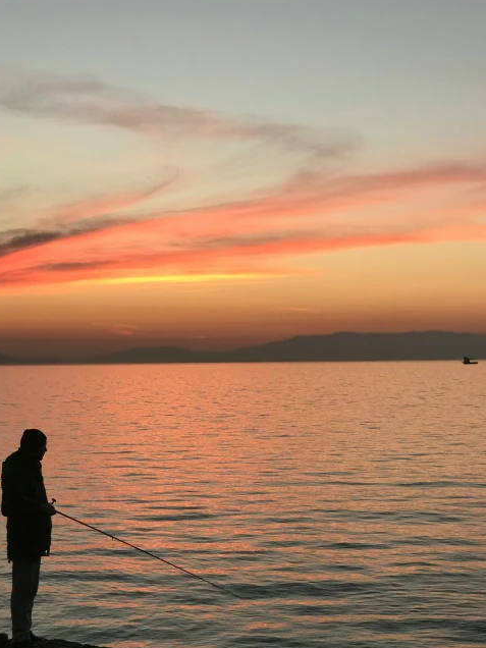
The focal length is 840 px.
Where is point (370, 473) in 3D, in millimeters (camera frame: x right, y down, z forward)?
(5434, 6377, 35939)

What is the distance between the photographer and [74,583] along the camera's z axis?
17.8 meters

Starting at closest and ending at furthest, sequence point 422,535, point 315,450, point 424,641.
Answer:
1. point 424,641
2. point 422,535
3. point 315,450

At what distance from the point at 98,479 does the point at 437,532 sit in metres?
16.4

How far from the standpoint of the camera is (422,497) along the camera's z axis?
28.9 meters

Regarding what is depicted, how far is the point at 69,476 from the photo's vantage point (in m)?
35.6

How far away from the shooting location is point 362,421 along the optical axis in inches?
2718

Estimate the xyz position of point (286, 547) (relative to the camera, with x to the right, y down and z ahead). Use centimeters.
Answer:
(110, 560, 2111)

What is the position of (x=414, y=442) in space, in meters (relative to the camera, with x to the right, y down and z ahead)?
(10.20, 7.09, 50.16)

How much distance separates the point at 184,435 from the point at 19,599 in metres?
47.5

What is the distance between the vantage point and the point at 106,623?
14.9 m

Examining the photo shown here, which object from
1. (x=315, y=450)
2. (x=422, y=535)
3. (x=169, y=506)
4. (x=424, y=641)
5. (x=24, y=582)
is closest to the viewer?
(x=24, y=582)

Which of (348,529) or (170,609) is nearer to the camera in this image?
(170,609)

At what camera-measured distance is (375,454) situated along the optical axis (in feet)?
142

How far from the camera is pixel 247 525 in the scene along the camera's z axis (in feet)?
79.8

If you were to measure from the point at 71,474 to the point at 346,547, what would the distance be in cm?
1836

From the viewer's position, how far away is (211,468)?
38.9 meters

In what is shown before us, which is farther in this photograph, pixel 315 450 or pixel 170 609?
pixel 315 450

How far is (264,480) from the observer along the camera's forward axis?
1344 inches

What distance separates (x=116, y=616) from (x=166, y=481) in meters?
19.0

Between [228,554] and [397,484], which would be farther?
[397,484]

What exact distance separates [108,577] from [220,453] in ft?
88.1

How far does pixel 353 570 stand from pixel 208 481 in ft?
53.3
